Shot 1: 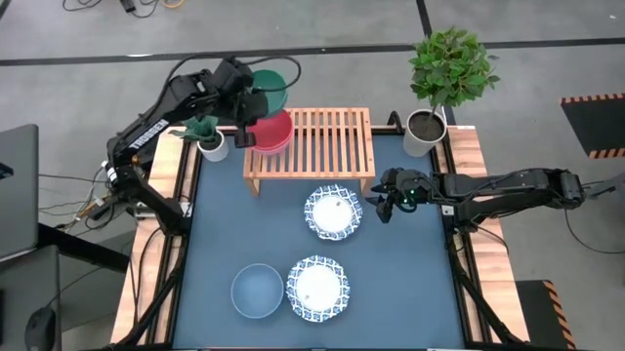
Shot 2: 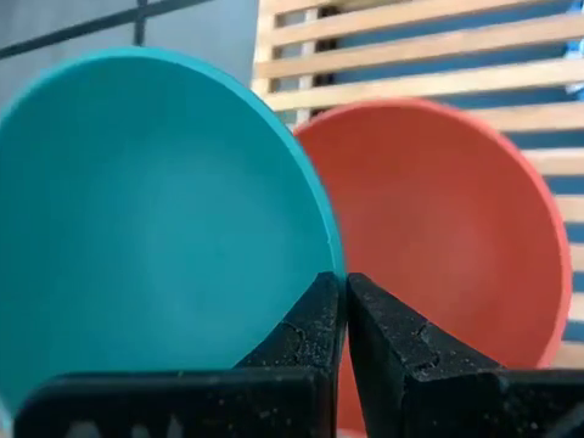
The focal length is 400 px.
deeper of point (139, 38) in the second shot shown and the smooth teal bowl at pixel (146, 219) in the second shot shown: point (139, 38) in the second shot shown
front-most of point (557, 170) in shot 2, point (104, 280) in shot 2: point (104, 280) in shot 2
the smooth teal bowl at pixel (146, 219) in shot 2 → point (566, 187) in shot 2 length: 24.4cm
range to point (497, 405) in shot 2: 3.6cm
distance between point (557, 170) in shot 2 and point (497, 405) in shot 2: 24.4cm
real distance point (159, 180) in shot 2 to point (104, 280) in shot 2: 4.9cm
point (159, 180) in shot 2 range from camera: 16.0cm
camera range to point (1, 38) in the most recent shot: 265.2cm
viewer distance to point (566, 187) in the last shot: 23.9cm
